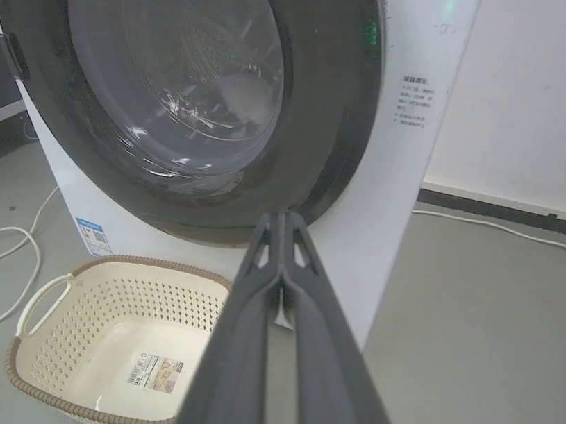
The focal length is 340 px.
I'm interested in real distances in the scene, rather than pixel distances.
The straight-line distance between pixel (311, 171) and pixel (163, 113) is 259mm.
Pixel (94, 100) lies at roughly 466mm from the camera.
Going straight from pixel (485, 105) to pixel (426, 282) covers 429mm.
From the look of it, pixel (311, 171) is 347mm from the camera.
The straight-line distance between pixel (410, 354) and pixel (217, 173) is 488mm.
